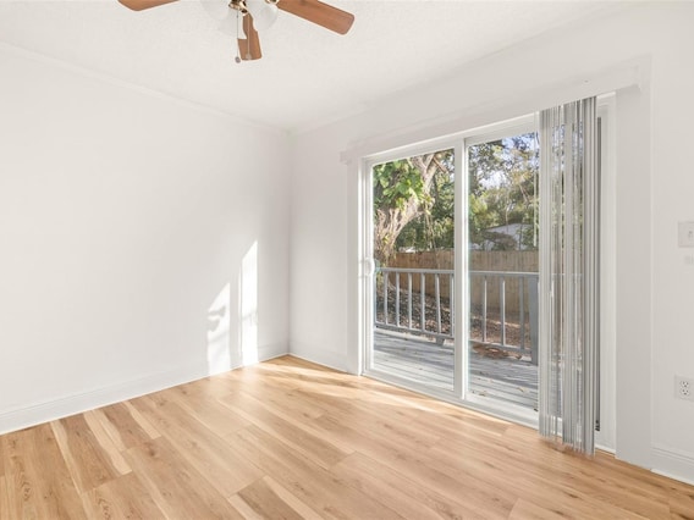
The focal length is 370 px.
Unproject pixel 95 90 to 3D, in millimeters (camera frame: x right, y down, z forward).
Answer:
(-1813, -1220, 2611)

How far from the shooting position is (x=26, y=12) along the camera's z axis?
6.44 feet

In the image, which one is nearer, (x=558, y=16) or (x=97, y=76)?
(x=558, y=16)

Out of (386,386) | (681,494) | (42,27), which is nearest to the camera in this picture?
(681,494)

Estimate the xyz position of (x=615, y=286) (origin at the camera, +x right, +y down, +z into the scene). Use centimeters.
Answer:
(146, 14, 205)

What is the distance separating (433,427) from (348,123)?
2602mm

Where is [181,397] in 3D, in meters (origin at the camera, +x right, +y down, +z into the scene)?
(-1.29, 1.07, 2.82)

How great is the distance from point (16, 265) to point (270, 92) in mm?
2149

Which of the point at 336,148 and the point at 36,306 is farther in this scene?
the point at 336,148

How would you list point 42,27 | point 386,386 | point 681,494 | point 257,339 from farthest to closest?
point 257,339, point 386,386, point 42,27, point 681,494

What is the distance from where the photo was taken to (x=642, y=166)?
76.3 inches

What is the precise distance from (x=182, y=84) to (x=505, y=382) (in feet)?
11.3

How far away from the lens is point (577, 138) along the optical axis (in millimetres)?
2063

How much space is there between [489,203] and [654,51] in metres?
1.13

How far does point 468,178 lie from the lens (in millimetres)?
2737

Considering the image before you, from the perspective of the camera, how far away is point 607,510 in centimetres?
164

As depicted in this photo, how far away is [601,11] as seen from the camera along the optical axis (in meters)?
2.05

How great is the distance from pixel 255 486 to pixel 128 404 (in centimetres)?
149

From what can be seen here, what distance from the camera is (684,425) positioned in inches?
73.6

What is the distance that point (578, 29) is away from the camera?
215cm

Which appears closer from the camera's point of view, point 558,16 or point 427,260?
point 558,16

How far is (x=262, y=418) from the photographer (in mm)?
2481

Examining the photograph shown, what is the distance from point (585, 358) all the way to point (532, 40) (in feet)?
6.29
